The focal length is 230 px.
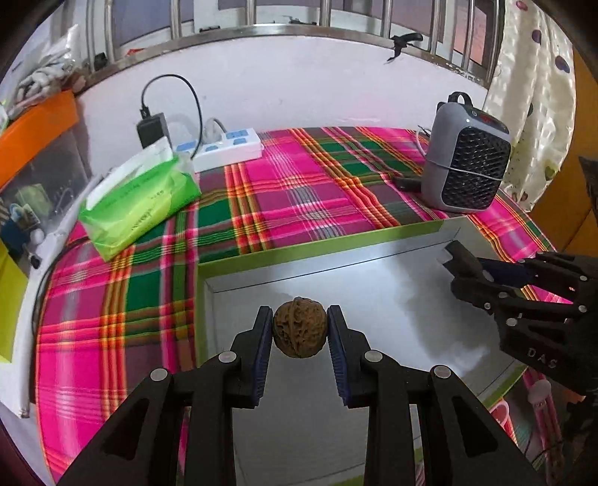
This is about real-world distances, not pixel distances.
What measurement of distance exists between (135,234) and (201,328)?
143mm

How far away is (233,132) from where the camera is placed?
32.3 centimetres

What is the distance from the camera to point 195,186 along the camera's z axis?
0.218 metres

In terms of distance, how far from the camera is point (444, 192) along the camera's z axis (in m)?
0.211

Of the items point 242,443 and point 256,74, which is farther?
point 256,74

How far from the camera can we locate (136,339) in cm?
13.5

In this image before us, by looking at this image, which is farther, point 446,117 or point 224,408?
point 446,117

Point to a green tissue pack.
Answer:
[138,202]

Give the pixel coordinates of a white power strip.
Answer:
(228,146)

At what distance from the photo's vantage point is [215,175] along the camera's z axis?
0.920ft

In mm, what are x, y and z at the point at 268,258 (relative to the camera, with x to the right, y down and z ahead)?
(-20, 3, 151)

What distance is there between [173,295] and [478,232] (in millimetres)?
274

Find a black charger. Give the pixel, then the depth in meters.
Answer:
[151,129], 0.230 meters

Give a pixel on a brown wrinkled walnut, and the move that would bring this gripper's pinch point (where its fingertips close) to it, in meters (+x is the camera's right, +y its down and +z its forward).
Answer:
(299, 326), offset (0.001, -0.001, -0.027)

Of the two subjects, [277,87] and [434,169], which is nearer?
[434,169]

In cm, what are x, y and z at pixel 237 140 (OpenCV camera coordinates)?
(-8.8, -16.4, 29.5)

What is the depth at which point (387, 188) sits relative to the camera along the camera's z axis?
265 mm

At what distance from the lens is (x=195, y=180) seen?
223 mm

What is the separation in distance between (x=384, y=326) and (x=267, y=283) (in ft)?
0.300

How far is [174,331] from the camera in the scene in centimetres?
14.3

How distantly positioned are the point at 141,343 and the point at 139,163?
0.180 metres
